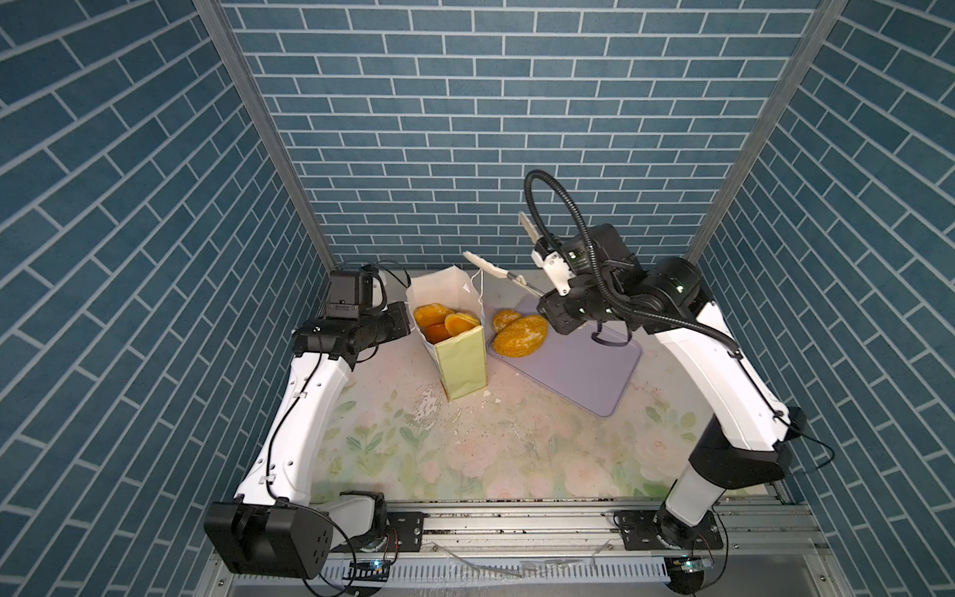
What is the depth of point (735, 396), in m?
0.413
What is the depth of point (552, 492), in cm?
80.7
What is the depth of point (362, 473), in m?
0.837
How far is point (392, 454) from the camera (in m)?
0.857
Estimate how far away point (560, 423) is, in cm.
91.2
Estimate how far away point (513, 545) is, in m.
0.742
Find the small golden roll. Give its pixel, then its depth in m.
(501, 320), 1.044 m
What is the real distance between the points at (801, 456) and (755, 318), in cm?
32.6
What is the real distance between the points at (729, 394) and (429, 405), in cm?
69.7
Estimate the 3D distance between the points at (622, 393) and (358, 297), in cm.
70.4
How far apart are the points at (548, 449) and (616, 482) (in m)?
0.163
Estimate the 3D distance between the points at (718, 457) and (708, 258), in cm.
88.5
